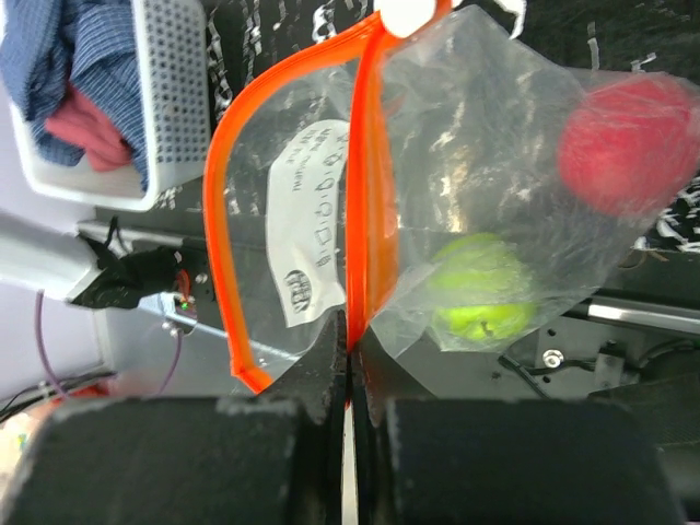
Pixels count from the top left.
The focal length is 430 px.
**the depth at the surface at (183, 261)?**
0.612 m

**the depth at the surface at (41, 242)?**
0.431 m

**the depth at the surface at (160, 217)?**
0.633 m

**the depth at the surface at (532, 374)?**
0.346 m

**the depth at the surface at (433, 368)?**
0.405 m

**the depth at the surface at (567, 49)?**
0.292 m

